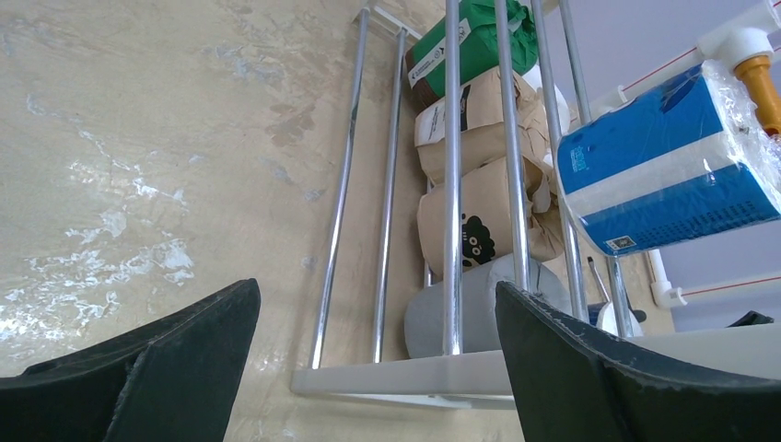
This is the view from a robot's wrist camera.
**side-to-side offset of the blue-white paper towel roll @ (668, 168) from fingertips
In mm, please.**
right by 175

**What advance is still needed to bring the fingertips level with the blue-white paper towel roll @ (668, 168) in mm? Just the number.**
106

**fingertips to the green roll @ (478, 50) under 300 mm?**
no

